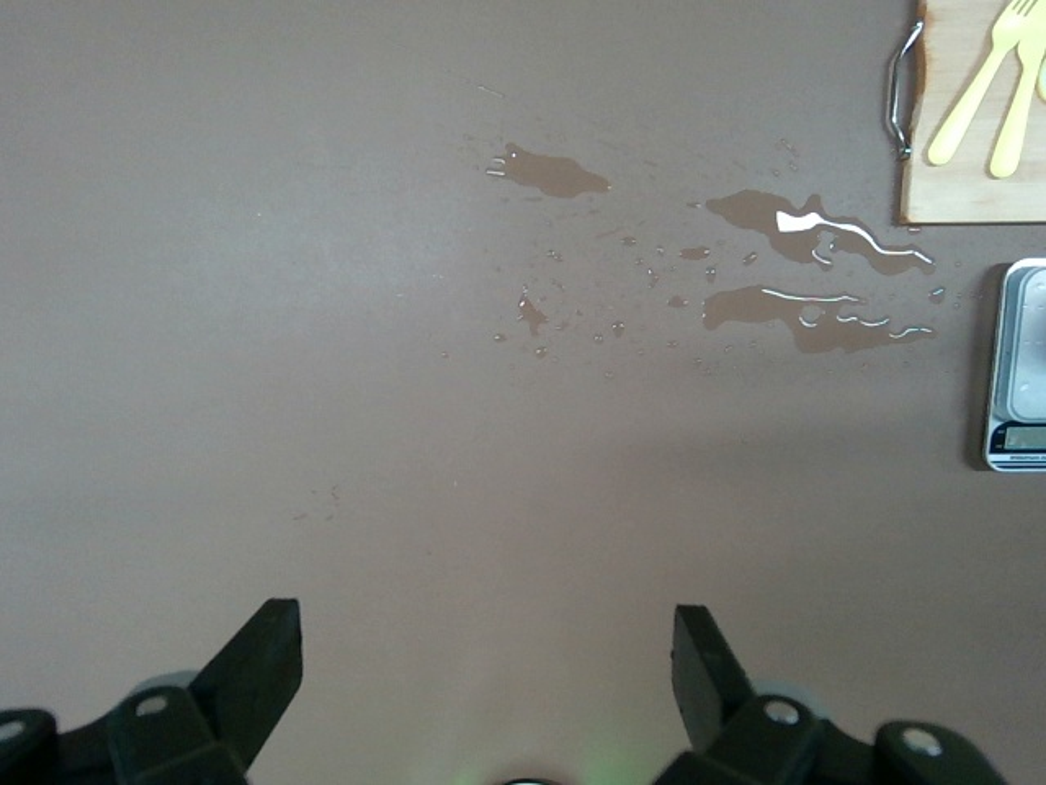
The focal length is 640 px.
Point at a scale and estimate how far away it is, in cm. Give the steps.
Position in the image: (1015, 440)
Edges: (1014, 264), (1014, 470)
Apparent size = 470 − 264 = 206 px
True size ≈ 19.8 cm
Distance from the camera = focal length × true size / apparent size = 640 × 19.8 / 206 = 61.5 cm
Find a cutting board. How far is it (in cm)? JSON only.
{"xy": [956, 192], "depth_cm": 57.4}
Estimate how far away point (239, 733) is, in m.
0.123
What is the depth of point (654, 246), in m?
0.607
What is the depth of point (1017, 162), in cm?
56.6
